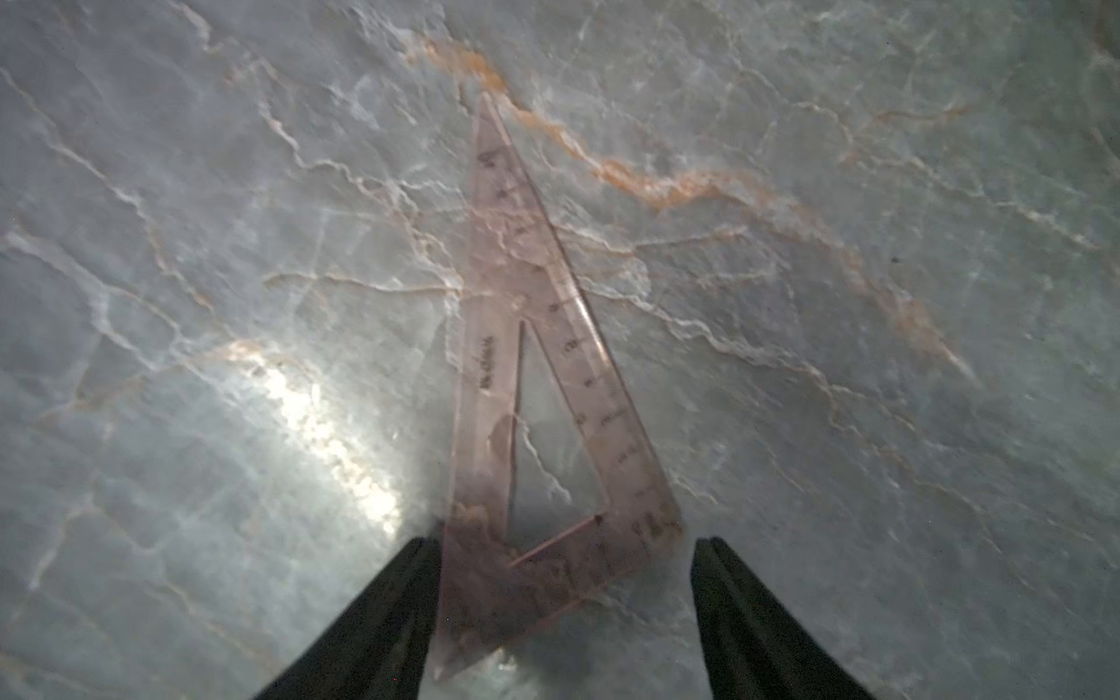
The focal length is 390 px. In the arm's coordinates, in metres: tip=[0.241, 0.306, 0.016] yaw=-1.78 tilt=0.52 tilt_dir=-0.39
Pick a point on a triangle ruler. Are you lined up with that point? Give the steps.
Triangle ruler: at (507, 589)
Going straight down, the gripper lands at: (562, 553)
Error right in the image ≈ -0.014 m
Error up in the image ≈ -0.008 m
Image right, in the arm's axes = (cos(yaw), sin(yaw)) = (cos(-1.78), sin(-1.78)) = (-0.208, -0.978)
Image up, in the arm's axes = (-sin(yaw), cos(yaw)) = (0.978, -0.208)
Move = error right × image right + error up × image up = -0.014 × (-0.208, -0.978) + (-0.008) × (0.978, -0.208) = (-0.005, 0.015) m
Goal = tip + move = (0.241, 0.306) + (-0.005, 0.015) = (0.236, 0.321) m
Length of the move = √((-0.005)² + 0.015²) = 0.016 m
Lined up (within 0.02 m)? 0.016 < 0.02, so yes
